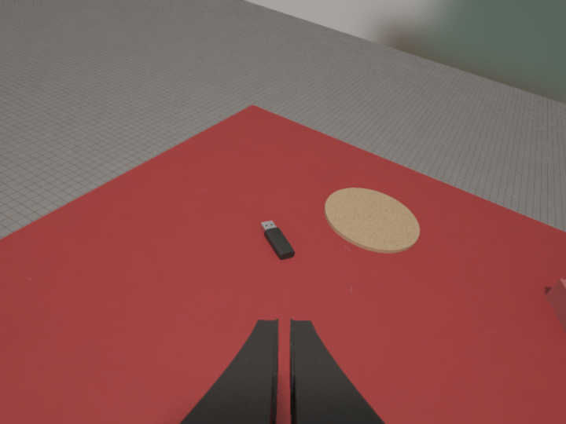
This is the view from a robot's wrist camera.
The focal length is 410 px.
How should I move — left/right, up/down — so the gripper aims at the spot at (185, 355)? Give it in inches. 2.6 inches to the left / 2.9 inches down
How deep is the coaster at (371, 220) relative to the fingertips, in the gripper's pointing direction? Give it in inches. around 11.3 inches
gripper axis vs the plug: inside 2 inches? Yes or no? yes
how far in front of the tool tip is the spot at (178, 148), along the approach
Give it in inches. around 13.8 inches
Aligning with the spot at (178, 148). Lateral correction? Vertical correction? Give it in inches. 5.0 inches to the left / 2.4 inches up
What forward distance along the tool axis separates the fingertips from the plug? Give it in inches. around 8.9 inches
